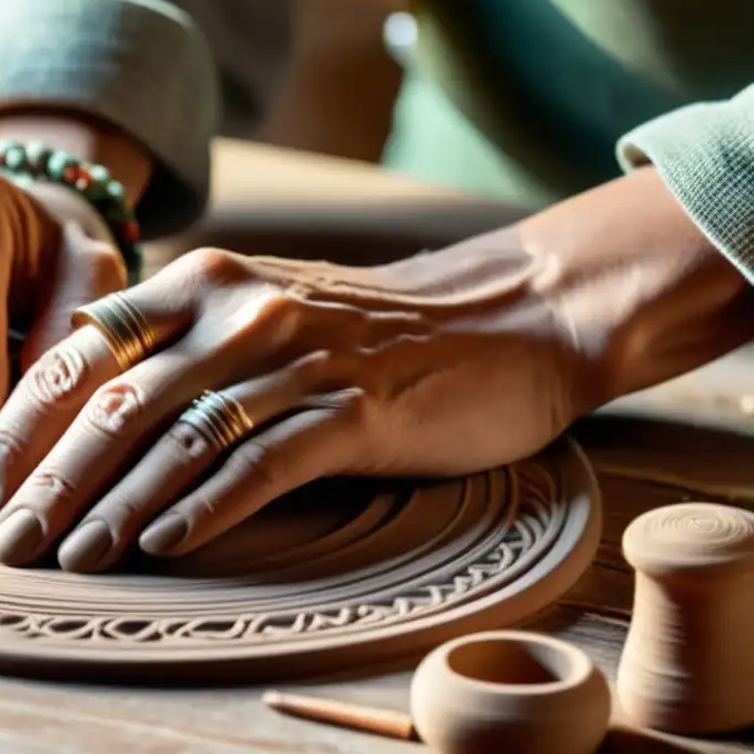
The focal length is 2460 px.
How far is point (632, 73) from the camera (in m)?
1.003
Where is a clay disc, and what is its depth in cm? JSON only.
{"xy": [152, 606], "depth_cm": 73.6}
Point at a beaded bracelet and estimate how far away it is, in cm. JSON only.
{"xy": [73, 178], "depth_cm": 93.8}
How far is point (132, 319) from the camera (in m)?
0.792
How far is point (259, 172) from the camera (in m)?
1.183
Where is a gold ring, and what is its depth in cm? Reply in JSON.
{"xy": [119, 328], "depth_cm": 79.2}
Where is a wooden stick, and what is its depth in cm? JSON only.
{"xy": [343, 714], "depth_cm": 69.3}
